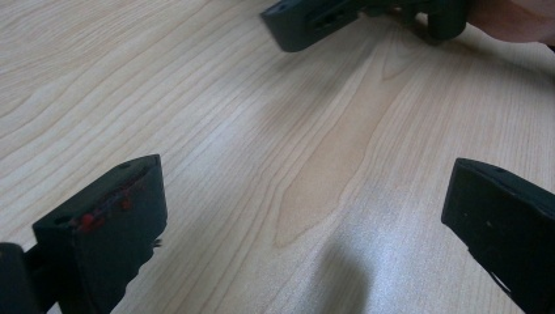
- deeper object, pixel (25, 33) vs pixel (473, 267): Pixel (25, 33)
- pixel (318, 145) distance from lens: 5.7 inches
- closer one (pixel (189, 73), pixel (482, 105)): Pixel (189, 73)
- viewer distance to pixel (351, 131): 6.1 inches
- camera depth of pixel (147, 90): 5.6 inches
